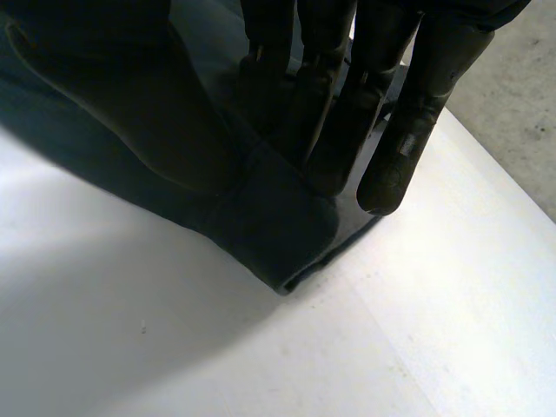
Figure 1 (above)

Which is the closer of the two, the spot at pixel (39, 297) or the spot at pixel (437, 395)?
The spot at pixel (39, 297)

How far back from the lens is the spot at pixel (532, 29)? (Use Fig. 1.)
About 526mm

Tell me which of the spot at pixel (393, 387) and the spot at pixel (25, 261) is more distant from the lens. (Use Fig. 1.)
The spot at pixel (393, 387)

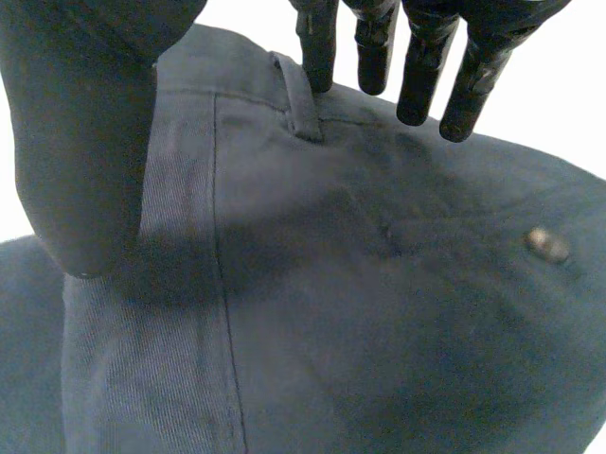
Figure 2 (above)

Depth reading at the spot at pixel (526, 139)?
About 433mm

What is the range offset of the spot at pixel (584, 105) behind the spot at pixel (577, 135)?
About 86mm

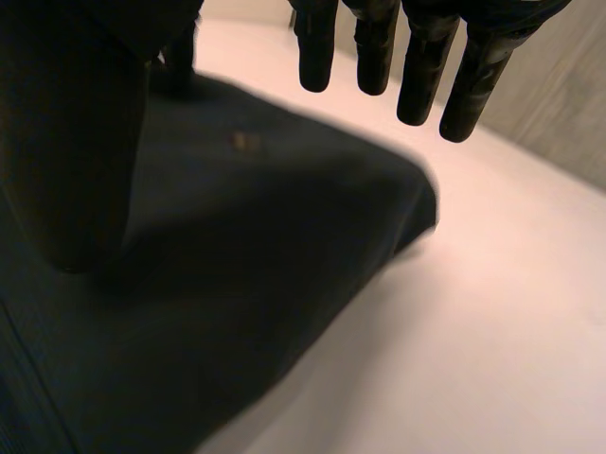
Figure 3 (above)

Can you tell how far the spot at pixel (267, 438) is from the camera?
About 149mm

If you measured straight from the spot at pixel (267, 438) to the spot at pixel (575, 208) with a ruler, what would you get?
About 473mm

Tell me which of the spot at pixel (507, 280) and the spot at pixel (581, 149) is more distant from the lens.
The spot at pixel (581, 149)

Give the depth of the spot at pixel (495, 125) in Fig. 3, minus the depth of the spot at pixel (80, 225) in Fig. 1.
500mm

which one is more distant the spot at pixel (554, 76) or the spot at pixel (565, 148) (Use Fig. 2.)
The spot at pixel (554, 76)

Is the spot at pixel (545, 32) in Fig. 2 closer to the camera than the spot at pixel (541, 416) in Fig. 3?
No

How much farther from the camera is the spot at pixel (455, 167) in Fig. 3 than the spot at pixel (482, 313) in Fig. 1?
213mm

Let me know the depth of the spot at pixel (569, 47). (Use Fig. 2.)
About 521mm

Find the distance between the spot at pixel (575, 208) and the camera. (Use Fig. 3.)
About 450mm

